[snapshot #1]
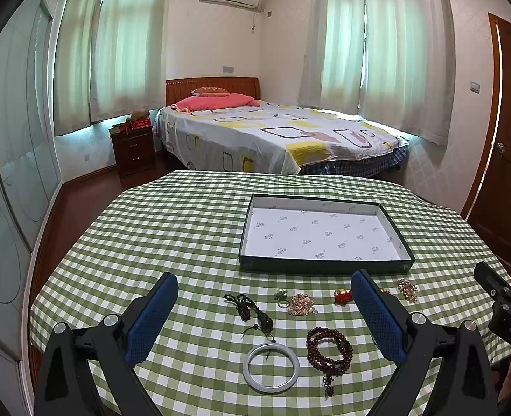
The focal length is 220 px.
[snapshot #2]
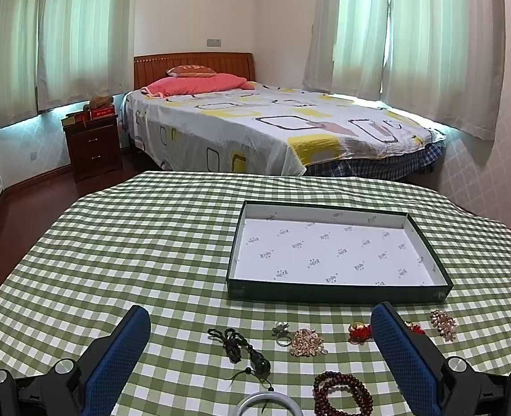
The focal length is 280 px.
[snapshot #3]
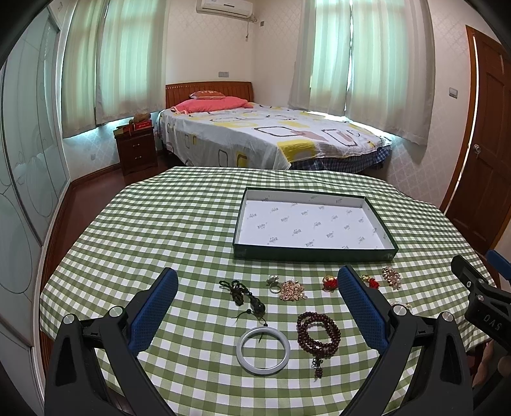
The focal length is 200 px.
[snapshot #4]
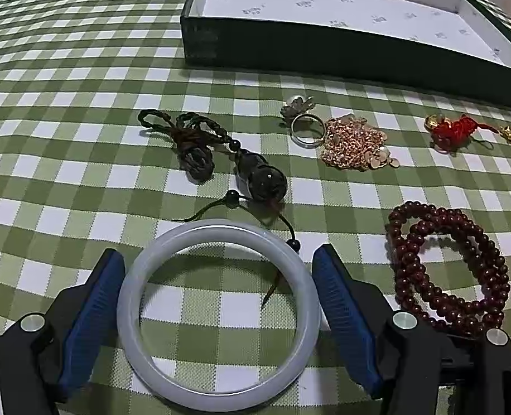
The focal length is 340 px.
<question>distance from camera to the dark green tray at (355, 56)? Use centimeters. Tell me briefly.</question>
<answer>About 20.1 cm.</answer>
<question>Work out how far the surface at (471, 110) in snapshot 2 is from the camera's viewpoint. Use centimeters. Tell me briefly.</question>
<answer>Close to 126.7 cm.</answer>
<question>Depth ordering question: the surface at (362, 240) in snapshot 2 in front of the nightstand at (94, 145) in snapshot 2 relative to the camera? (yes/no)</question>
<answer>Yes.</answer>
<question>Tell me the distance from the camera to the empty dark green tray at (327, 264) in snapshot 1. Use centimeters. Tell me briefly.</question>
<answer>Estimated at 32.9 cm.</answer>
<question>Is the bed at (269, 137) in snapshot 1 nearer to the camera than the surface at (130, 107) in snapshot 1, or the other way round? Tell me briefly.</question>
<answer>The bed at (269, 137) in snapshot 1.</answer>
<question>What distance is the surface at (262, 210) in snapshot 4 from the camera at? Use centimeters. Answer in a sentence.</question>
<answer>I'd say 15.0 cm.</answer>
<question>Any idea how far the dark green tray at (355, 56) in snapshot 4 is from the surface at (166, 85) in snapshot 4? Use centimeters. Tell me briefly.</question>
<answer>About 12.3 cm.</answer>
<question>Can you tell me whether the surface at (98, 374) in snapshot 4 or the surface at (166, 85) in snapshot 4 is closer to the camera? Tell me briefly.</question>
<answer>Going with the surface at (98, 374) in snapshot 4.</answer>
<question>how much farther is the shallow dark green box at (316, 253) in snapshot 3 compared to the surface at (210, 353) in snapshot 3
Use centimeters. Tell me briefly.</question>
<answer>12.8 cm behind.</answer>
